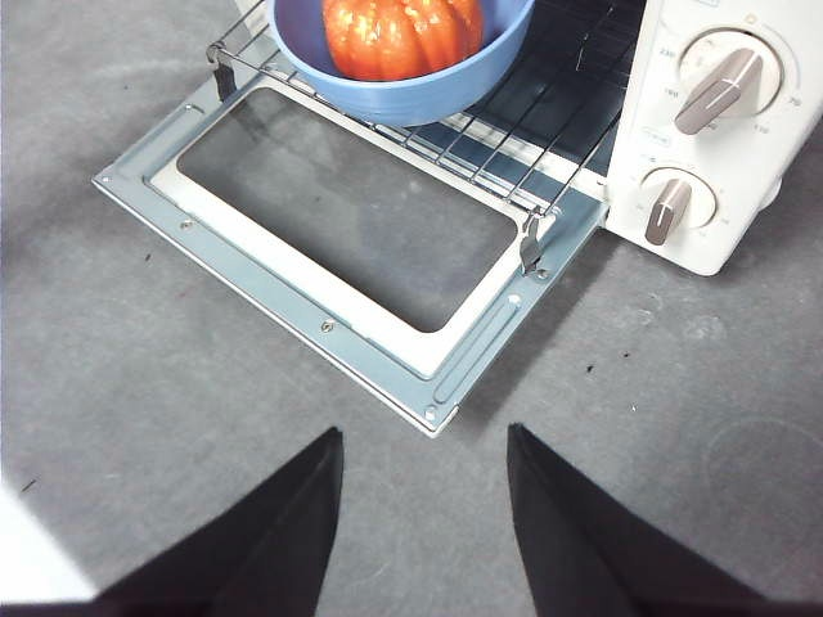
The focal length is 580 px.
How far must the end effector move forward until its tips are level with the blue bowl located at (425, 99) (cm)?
19 centimeters
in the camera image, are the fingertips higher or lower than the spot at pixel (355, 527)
higher
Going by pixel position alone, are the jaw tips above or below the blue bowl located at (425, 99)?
below
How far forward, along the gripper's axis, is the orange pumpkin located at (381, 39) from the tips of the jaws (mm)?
203 millimeters
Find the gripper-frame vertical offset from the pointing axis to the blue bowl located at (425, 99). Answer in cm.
up by 6 centimeters
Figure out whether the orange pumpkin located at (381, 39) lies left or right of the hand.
left
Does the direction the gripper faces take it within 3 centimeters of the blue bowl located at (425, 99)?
no
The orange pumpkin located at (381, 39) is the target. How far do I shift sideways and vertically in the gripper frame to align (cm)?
left by 2 centimeters, up by 9 centimeters
